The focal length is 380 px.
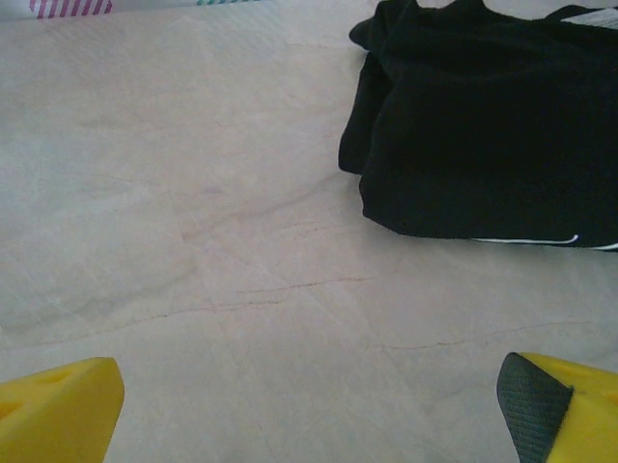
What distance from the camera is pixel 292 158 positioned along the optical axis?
22.6 centimetres

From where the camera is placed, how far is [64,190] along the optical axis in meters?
0.228

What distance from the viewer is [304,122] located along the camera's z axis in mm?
247

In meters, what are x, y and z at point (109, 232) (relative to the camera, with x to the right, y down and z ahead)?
(-0.105, 0.000, 0.204)

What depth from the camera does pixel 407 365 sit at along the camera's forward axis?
0.488ft

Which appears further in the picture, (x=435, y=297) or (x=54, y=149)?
(x=54, y=149)

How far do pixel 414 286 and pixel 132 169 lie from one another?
180 mm

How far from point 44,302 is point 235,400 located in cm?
10.9

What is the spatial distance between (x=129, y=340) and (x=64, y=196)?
11.3 centimetres

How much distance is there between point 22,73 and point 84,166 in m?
0.160

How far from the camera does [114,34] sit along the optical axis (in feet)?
1.154

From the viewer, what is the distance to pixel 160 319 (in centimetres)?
17.0

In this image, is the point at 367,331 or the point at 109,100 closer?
the point at 367,331

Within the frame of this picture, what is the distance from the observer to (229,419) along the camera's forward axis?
142 millimetres

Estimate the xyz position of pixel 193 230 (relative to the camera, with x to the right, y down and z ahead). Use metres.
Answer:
(-0.059, -0.001, 0.200)

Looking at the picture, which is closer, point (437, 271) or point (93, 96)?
point (437, 271)

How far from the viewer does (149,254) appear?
19.3 centimetres

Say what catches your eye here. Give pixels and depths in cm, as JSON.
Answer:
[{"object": "t-shirt", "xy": [483, 125], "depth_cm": 16.0}]
